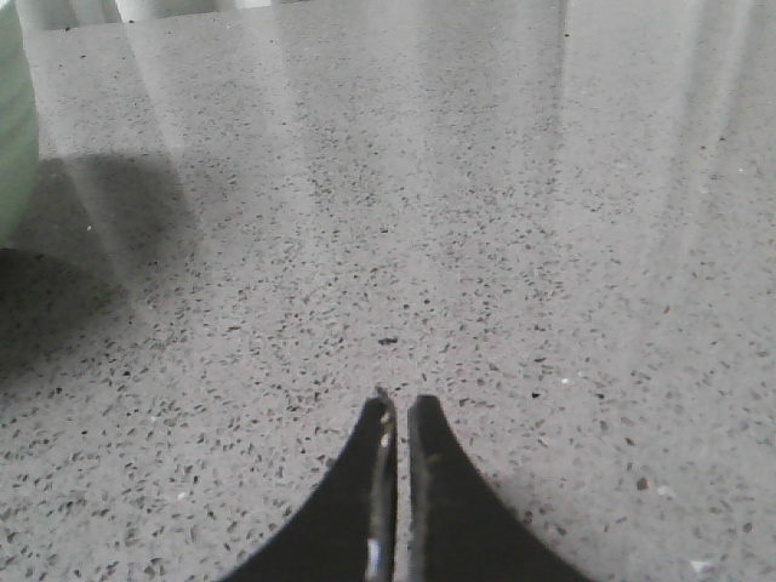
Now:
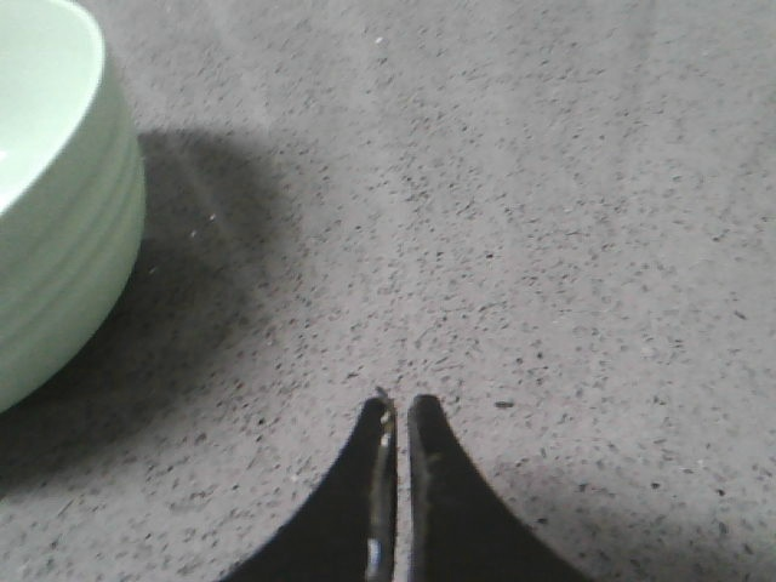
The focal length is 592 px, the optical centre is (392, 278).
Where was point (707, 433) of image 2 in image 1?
[587, 353]
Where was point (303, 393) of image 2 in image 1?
[179, 347]
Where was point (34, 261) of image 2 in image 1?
out of view
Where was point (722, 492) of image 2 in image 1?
[602, 400]
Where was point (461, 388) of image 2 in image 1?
[346, 333]
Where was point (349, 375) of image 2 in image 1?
[231, 329]
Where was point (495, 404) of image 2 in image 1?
[379, 344]
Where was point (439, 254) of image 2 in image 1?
[336, 232]
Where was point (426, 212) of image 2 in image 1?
[327, 204]
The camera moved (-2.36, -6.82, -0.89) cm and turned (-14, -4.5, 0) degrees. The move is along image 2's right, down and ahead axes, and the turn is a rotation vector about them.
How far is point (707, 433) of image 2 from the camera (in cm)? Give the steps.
In image 1: (587, 353)
Lens distortion: small
Corrected for the turn = (587, 353) rotated by (14, 4.5, 0) degrees = (640, 208)
Shift in y = 208 - 433 = -225 px
Pixels from centre = 208 - 278 = -70 px
Depth = (focal length * move down - pixels from centre * move ahead) / shift = (592 * (-6.82) - (-70) * (-0.89)) / (-225) = (-4037.44 - 62.3) / (-225) = -4099.74 / (-225) = 18.2 cm
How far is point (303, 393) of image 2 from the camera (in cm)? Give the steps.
In image 1: (179, 347)
Lens distortion: small
Corrected for the turn = (179, 347) rotated by (14, 4.5, 0) degrees = (230, 202)
Shift in y = 202 - 393 = -191 px
Pixels from centre = 202 - 278 = -76 px
Depth = (focal length * move down - pixels from centre * move ahead) / shift = (592 * (-6.82) - (-76) * (-0.89)) / (-191) = (-4037.44 - 67.64) / (-191) = -4105.08 / (-191) = 21.5 cm
